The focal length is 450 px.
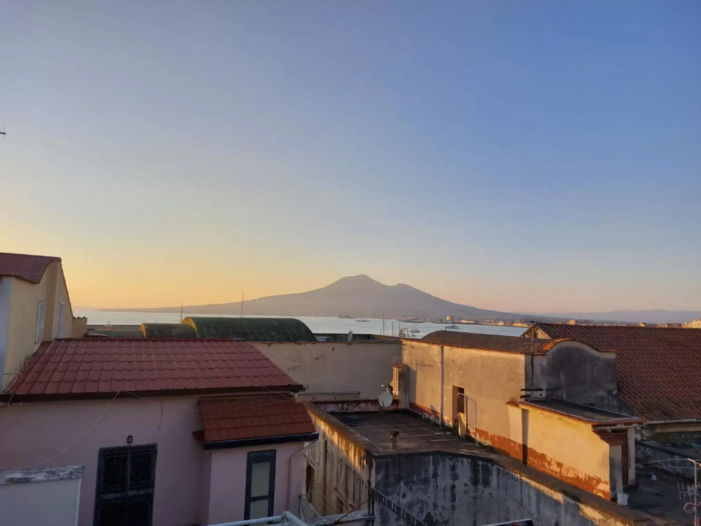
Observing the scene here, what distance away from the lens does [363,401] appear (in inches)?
827

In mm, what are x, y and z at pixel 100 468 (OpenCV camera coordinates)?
(-4559, 3748, 8188)

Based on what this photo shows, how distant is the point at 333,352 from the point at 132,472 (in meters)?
16.3

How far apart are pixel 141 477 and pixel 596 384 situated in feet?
44.2

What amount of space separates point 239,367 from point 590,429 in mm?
8616

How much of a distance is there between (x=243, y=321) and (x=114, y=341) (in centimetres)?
1661

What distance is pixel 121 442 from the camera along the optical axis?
8.37 meters

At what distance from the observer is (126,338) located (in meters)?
11.5

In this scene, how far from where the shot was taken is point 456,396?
58.2 ft

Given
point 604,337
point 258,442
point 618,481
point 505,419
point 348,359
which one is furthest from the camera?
point 348,359

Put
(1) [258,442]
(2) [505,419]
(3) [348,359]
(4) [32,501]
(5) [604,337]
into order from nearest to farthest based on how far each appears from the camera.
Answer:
1. (4) [32,501]
2. (1) [258,442]
3. (2) [505,419]
4. (5) [604,337]
5. (3) [348,359]

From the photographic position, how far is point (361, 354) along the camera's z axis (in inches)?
985

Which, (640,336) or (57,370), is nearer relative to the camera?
(57,370)

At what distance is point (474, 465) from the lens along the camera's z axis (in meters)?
12.6

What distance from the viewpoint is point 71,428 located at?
812cm

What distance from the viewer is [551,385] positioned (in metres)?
14.2

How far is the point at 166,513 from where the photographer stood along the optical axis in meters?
8.46

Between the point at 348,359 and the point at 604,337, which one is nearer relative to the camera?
the point at 604,337

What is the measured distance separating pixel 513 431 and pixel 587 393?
9.27 ft

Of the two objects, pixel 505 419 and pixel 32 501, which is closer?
pixel 32 501

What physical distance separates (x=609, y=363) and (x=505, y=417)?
3963 mm

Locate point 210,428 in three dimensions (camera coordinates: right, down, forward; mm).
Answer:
(-2601, 3064, 8344)

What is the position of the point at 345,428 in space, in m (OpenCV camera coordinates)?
(-0.16, 5.58, 15.20)
